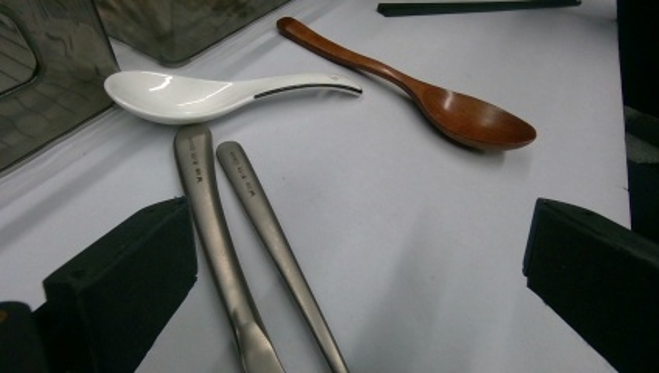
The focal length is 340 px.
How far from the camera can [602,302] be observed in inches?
2.63

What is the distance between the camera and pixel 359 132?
0.629 ft

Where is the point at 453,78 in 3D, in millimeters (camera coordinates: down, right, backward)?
(-77, 88, -239)

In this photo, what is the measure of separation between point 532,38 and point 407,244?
0.258 metres

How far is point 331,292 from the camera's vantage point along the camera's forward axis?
0.133m

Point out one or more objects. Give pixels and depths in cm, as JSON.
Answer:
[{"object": "wooden spoon", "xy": [434, 97], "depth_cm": 20.2}, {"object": "white ceramic spoon", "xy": [193, 95], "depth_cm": 17.7}]

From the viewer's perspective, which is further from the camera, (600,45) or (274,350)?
(600,45)

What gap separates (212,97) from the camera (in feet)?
0.586

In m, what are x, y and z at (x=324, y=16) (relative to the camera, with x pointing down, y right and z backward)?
(-0.137, -0.004, -0.270)

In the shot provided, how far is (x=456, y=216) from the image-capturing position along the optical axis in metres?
0.165

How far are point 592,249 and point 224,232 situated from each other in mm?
120

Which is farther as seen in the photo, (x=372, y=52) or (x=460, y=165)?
(x=372, y=52)

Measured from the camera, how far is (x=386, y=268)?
143mm

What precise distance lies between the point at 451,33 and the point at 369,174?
0.600 ft

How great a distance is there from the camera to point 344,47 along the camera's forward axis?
0.245 meters

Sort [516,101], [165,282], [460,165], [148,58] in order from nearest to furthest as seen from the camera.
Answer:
[165,282]
[460,165]
[148,58]
[516,101]

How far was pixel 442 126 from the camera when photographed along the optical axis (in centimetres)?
19.0

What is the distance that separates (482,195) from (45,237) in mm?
197
